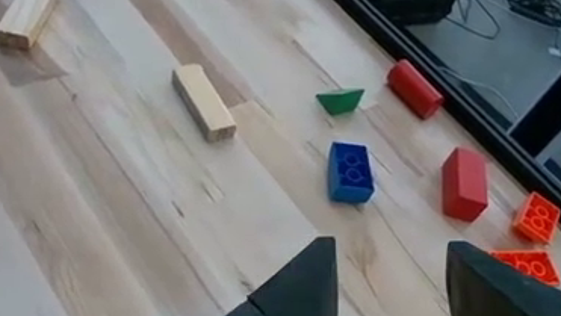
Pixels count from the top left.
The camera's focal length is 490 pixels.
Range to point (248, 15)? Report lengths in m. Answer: 0.54 meters, roughly.
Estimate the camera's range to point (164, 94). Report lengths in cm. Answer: About 44 centimeters.
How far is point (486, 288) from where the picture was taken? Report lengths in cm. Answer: Its depth is about 8 centimeters.
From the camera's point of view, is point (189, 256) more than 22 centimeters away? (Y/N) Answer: Y.
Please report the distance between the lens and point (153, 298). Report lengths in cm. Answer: Roughly 33 centimeters from the viewpoint.
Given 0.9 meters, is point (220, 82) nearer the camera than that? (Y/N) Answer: Y.
